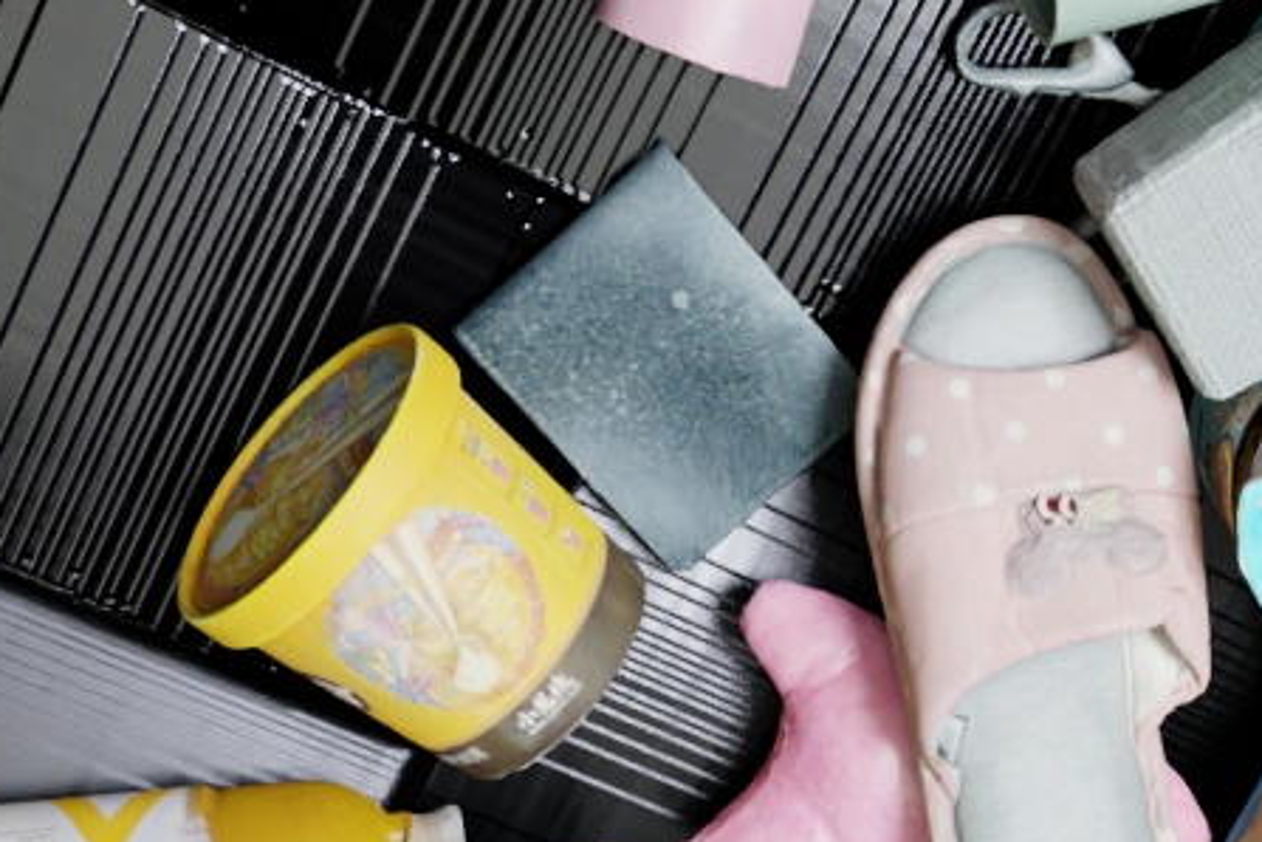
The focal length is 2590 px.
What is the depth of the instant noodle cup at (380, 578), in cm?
85.4
